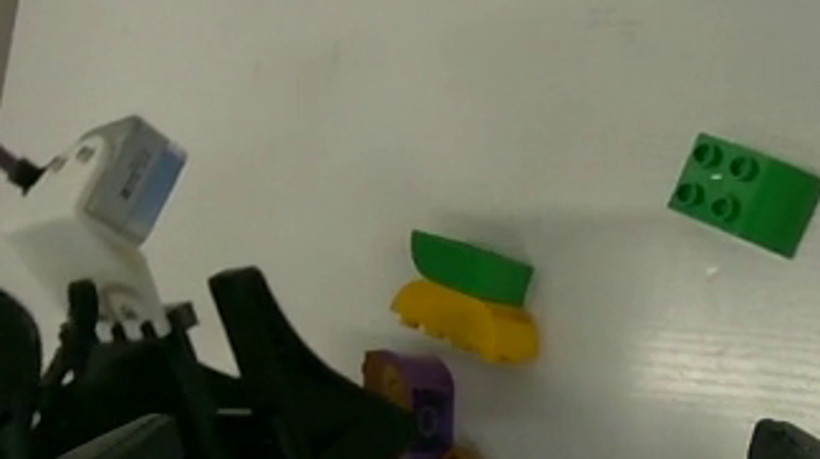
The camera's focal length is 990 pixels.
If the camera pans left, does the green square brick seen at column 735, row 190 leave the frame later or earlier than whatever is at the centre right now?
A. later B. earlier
B
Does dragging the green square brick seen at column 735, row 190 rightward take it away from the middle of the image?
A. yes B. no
A
